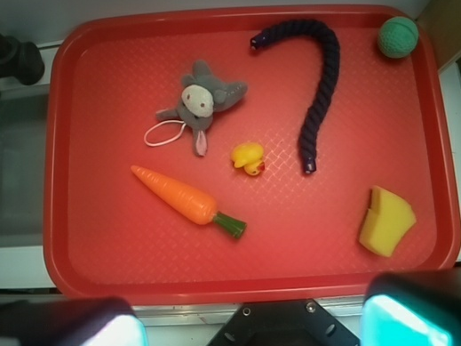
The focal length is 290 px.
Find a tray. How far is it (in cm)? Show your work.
Pixel: (253, 267)
Edges: (47, 164), (448, 143)
Apparent size = √((448 − 47)² + (164 − 143)²) = 402 px
Actual size ≈ 39.1 cm
Distance = focal length × actual size / apparent size = 290 × 39.1 / 402 = 28.2 cm
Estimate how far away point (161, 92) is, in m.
0.294
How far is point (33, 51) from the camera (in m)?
0.293
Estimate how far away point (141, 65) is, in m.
0.297
